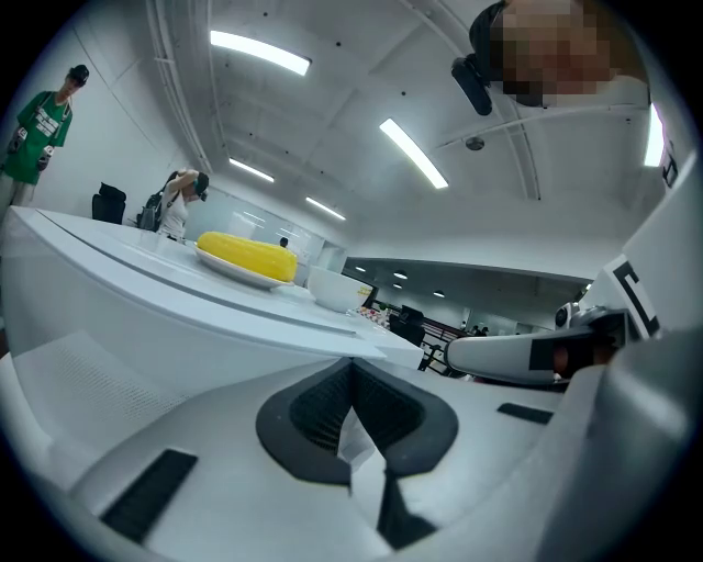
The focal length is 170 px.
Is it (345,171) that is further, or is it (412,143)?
(345,171)

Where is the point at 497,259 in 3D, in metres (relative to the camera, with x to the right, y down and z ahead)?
(2.394, -0.324, 2.197)

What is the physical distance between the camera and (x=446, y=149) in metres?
2.084

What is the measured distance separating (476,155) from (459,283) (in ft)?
13.543

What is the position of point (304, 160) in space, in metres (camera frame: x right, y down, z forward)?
(-1.227, -3.160, 3.780)

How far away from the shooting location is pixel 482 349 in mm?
91

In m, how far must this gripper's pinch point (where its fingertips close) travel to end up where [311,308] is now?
0.088

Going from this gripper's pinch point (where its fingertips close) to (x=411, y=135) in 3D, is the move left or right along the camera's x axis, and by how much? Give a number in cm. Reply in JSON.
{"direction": "right", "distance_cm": 97.7}

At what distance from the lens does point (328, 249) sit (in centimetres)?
570.9

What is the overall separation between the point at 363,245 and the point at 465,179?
3.328m

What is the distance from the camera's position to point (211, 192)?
3.644 meters

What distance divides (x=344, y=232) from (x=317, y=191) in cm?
165.4

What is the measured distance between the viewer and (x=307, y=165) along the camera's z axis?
3.957m

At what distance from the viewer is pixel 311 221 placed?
528.1 cm

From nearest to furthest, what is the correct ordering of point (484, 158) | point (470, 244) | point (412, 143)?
point (412, 143) < point (484, 158) < point (470, 244)

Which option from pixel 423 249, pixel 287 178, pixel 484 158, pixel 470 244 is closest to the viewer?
pixel 484 158

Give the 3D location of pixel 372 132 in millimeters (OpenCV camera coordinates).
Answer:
(390, -2623, 2366)

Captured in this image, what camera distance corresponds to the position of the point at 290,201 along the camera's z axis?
4874 mm

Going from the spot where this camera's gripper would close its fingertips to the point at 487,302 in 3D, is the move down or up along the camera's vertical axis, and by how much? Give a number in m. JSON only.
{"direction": "down", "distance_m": 0.721}

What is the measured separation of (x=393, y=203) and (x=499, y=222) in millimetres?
2795

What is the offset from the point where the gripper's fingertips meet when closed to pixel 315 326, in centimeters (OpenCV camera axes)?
(-3.7, -1.4, 2.4)

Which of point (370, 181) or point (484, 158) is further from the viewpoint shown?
point (370, 181)

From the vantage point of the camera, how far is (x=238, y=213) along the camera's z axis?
4.182 metres

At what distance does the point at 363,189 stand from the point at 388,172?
3.686 feet

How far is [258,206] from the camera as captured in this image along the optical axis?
14.534ft

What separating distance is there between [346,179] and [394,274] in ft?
10.758

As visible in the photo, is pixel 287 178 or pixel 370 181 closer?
pixel 370 181
